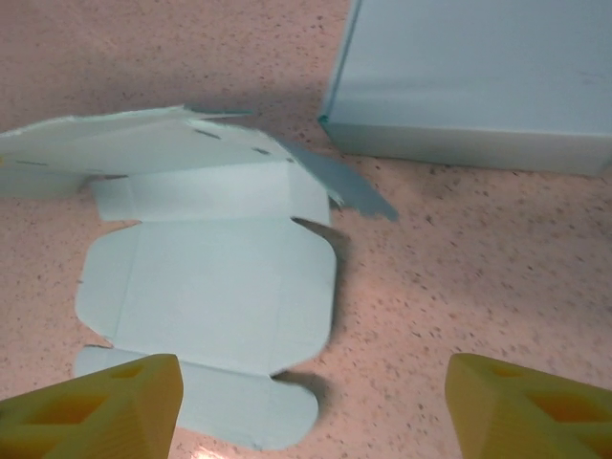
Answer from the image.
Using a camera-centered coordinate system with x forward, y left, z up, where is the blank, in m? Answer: (0.269, 0.069, -0.039)
